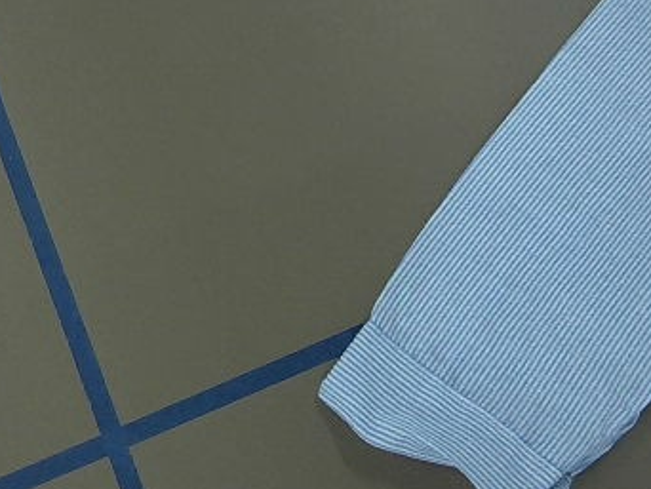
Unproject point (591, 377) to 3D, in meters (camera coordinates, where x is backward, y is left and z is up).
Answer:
(-0.418, -0.121, -0.060)

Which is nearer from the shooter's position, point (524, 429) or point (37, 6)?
point (524, 429)

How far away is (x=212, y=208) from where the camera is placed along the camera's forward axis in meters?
0.428

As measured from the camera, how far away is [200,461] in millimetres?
412

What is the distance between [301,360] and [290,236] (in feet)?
0.192

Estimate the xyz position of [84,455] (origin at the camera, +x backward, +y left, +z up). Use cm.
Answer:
(-41.1, 11.1, -9.7)

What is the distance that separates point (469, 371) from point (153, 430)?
148 millimetres

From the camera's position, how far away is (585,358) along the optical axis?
0.420 m

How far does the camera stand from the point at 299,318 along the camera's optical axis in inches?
16.63

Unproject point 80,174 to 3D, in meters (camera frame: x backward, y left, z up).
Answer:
(-0.429, 0.120, 0.034)

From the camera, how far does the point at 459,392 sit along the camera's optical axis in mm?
414

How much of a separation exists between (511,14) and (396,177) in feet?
0.339

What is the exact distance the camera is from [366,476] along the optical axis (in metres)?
0.414

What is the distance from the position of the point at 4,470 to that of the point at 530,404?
0.793ft

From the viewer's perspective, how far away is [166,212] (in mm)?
427

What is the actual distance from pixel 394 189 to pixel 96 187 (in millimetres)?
146

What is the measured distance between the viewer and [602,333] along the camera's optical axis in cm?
42.2

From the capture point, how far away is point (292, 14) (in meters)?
0.442

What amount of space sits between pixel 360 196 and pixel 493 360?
98mm
